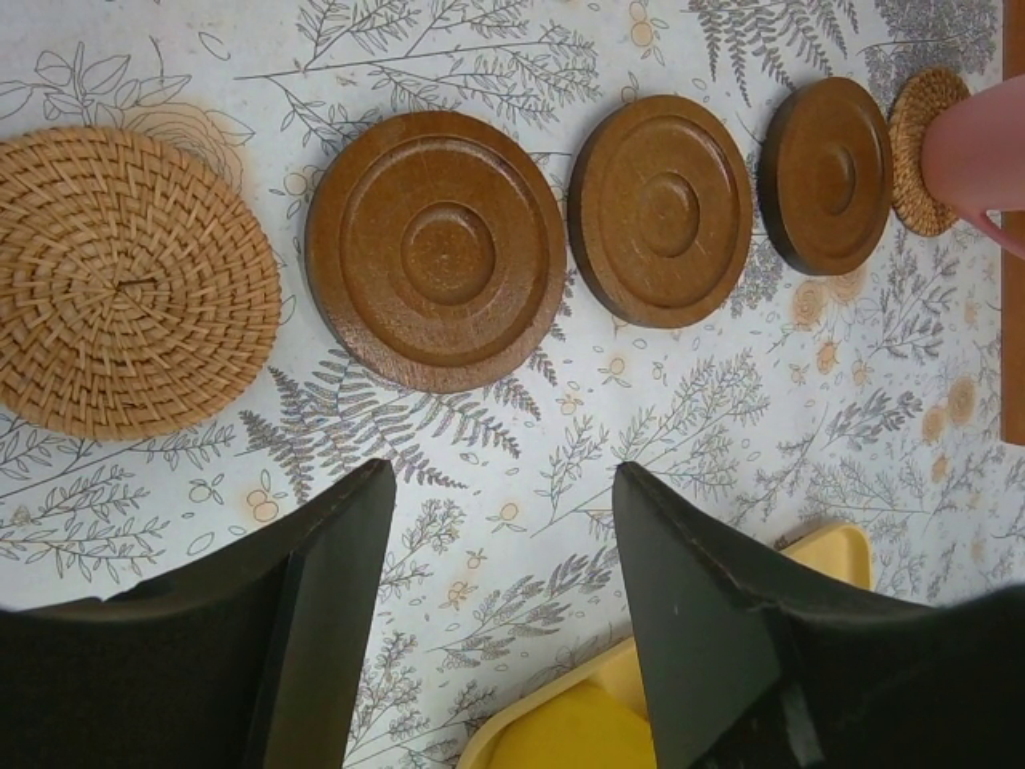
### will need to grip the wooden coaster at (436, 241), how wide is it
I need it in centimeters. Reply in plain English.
About 10.7 cm.

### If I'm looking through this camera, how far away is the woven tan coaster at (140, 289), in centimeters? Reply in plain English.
20.0 cm from the camera.

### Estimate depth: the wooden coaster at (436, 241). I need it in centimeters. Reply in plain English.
The camera is 24.8 cm from the wooden coaster at (436, 241).

